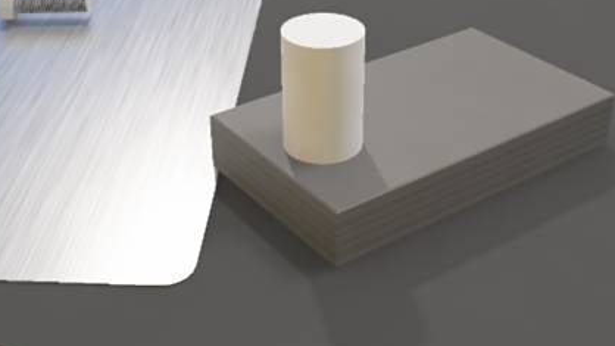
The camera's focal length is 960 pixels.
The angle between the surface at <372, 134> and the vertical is 90 degrees.
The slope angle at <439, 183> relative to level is 90 degrees.
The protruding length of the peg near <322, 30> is 0.035 metres.
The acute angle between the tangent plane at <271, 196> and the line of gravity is 0 degrees.
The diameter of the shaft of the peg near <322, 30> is 0.022 metres.
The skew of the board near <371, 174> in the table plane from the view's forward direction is 55 degrees.
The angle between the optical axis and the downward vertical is 57 degrees.
